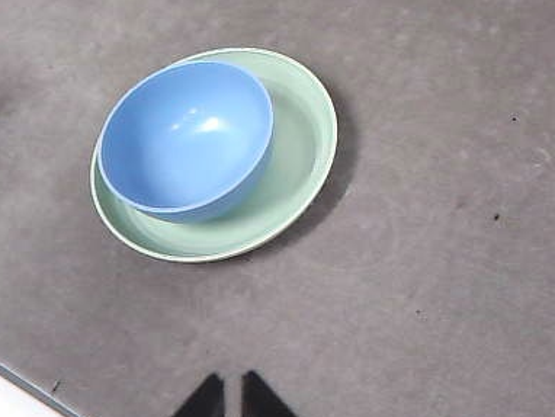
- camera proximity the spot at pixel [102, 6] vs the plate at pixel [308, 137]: plate at pixel [308, 137]
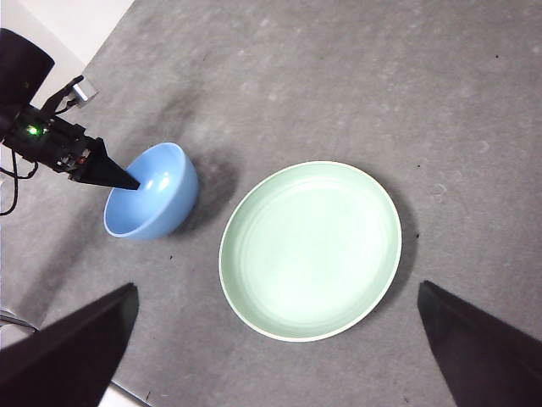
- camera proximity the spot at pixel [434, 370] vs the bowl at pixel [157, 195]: spot at pixel [434, 370]
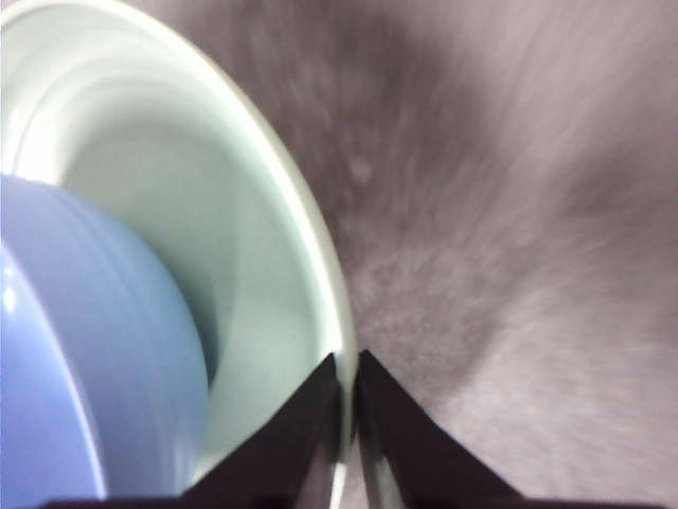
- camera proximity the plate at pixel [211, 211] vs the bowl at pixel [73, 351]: bowl
